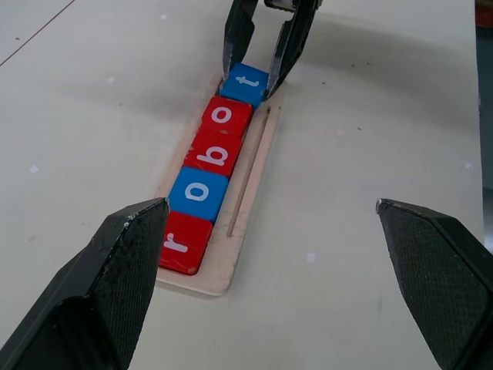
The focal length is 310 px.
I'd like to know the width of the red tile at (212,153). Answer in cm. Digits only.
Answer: 3.1
